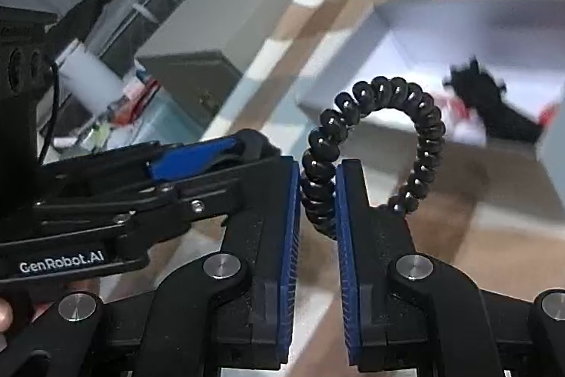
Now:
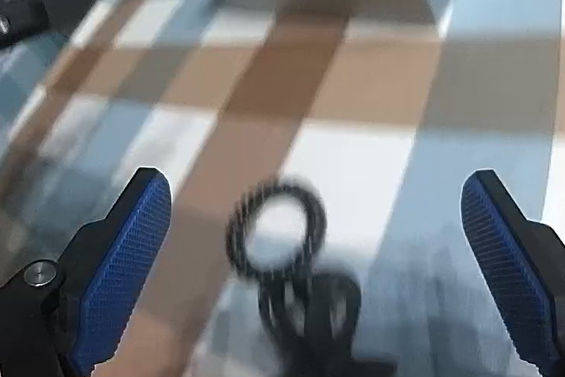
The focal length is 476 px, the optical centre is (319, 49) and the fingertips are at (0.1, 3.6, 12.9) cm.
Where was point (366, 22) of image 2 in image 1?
[495, 208]
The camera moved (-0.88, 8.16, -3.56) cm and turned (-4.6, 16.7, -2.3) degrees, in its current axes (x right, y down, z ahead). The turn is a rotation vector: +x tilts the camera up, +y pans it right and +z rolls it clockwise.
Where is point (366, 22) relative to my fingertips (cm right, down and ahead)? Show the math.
Same point in image 1: (495, 208)
Lens distortion: too large to triangulate
Depth by eye ≈ 28.5 cm
Right of the camera = (x - centre x) × depth / focal length = (366 - 319) × 28.5 / 476 = 2.8 cm
Down from the camera = (y - centre y) × depth / focal length = (22 - 49) × 28.5 / 476 = -1.6 cm
From the fingertips = (right, down, depth) - fingertips = (2.8, -1.6, 28.5) - (0.1, 3.6, 12.9) = (2.7, -5.2, 15.6) cm
Is that point where the fingertips would close? no
